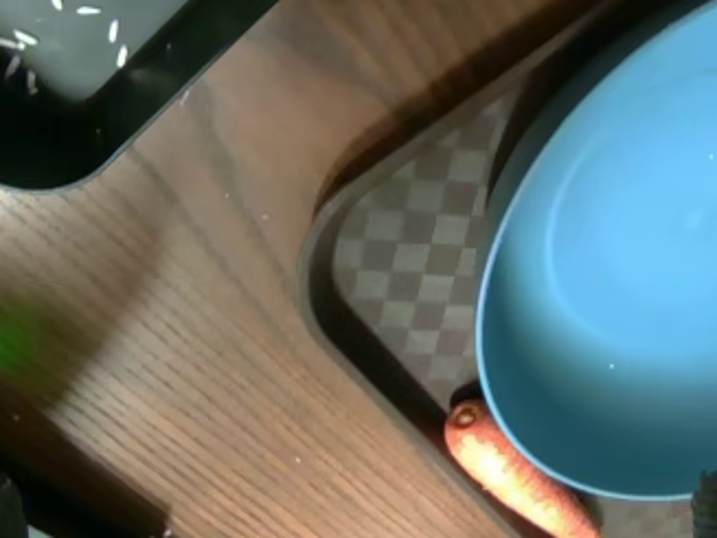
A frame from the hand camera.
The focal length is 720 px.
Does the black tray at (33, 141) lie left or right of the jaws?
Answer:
left
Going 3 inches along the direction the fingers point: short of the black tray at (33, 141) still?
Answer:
yes
